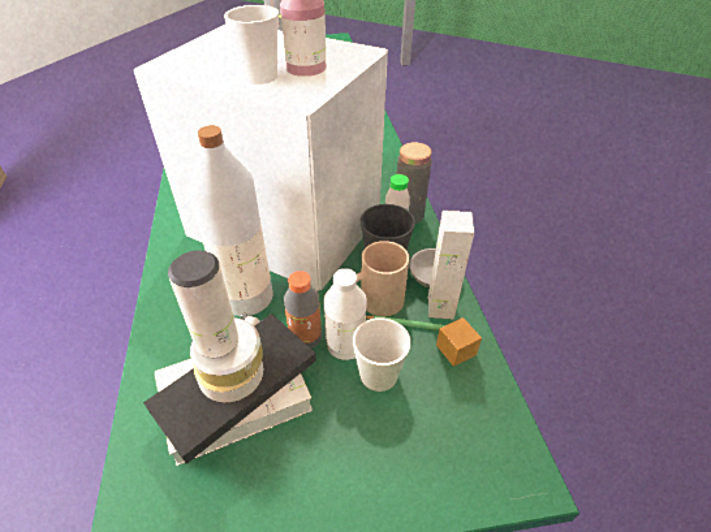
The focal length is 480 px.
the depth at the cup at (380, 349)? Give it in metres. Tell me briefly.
The cup at (380, 349) sits about 0.70 m away.
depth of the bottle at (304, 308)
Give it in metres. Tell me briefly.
I'd say 0.66 m.
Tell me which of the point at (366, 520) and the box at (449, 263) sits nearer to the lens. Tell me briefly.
The closer one is the point at (366, 520).
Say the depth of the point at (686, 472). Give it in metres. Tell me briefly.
1.21 m, roughly.
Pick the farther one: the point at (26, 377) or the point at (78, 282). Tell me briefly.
That would be the point at (78, 282).
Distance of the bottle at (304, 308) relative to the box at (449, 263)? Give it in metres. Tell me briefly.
I'd say 0.22 m.
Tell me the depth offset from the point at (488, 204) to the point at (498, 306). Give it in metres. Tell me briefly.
About -0.38 m.
